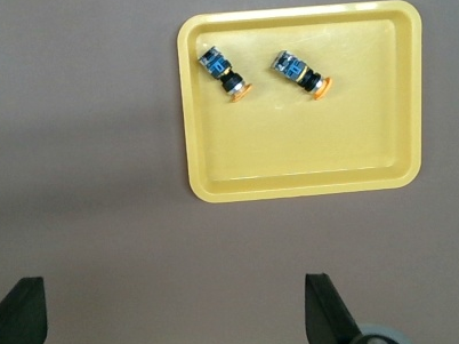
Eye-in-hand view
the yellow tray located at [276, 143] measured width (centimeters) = 33.6
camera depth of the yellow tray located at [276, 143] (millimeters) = 649
